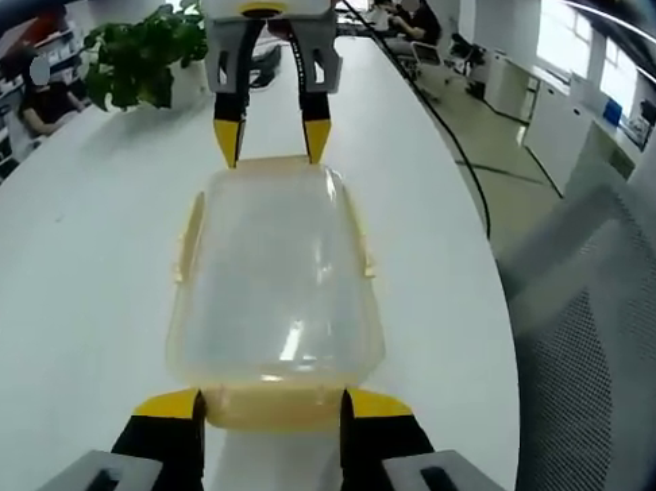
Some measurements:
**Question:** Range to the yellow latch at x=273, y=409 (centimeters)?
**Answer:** 10.4 centimeters, roughly.

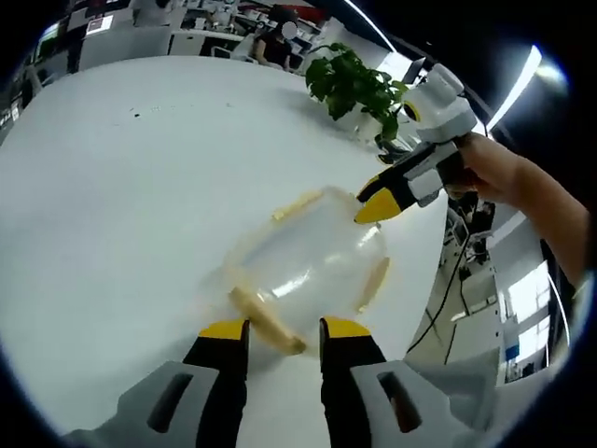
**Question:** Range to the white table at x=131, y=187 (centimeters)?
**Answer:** 17.8 centimeters, roughly.

